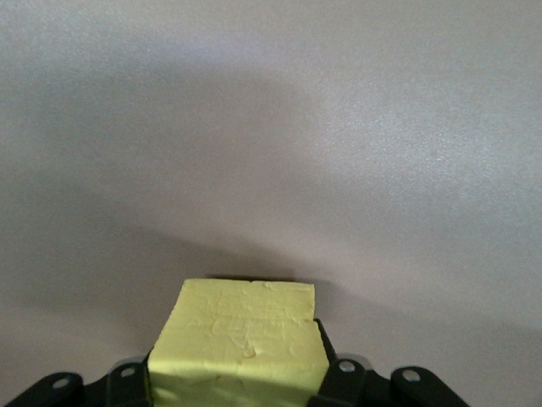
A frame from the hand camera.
Which of these two is further from the camera: the surface at (213,133), the surface at (468,393)?
the surface at (468,393)
Which of these two is further from the camera: the yellow block at (239,341), the surface at (27,89)?
the surface at (27,89)
How far are the surface at (27,89) and the yellow block at (239,341) from each other?
142 millimetres
Along the viewing direction, how far away is the surface at (294,75)?
150 millimetres
How much distance separates the camera from the surface at (443,272)?
172 millimetres
Estimate the distance from the camera to the surface at (341,202).
163 millimetres
Tell me the distance between the surface at (341,202) and the surface at (9,39).
163 millimetres
